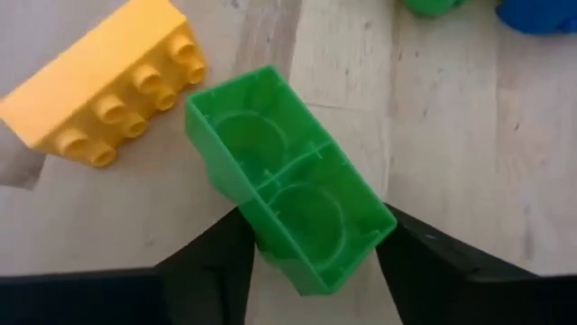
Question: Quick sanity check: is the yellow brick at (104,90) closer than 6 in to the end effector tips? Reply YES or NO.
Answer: YES.

